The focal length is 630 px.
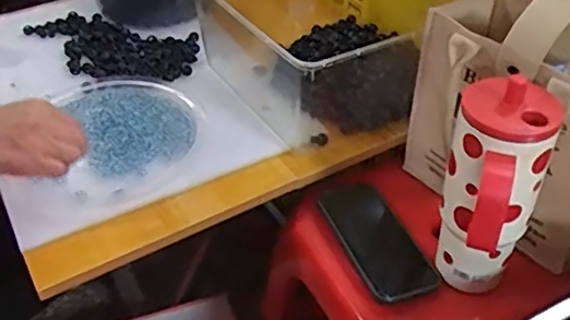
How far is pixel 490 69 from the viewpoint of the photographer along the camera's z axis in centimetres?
63.4

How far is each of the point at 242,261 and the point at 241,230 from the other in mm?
51

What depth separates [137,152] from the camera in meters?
0.741

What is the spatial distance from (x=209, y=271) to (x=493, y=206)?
562 mm

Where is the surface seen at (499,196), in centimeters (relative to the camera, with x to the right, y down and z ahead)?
(17.6, 2.9, 52.0)

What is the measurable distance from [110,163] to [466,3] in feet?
1.452

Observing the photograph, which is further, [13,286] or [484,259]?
[13,286]

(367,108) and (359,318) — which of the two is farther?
(367,108)

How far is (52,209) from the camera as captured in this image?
66.9cm

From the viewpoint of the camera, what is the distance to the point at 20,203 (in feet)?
2.161

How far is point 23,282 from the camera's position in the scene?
0.827 metres

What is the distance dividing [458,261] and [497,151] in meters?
0.156

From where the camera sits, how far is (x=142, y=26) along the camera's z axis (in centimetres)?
94.8

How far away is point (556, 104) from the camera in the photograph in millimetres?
532

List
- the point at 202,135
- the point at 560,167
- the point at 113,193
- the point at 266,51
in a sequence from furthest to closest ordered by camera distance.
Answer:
the point at 266,51
the point at 202,135
the point at 113,193
the point at 560,167

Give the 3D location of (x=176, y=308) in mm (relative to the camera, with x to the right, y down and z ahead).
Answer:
(-163, 222, 961)

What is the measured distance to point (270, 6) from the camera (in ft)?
3.617

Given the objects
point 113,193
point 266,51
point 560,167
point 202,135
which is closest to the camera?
point 560,167

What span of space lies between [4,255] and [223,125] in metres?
0.296

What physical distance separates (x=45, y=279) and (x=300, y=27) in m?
0.612

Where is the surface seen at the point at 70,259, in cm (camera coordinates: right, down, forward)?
(-21.3, 9.9, 63.7)

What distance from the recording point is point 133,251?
658 millimetres

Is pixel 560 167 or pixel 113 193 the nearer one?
pixel 560 167
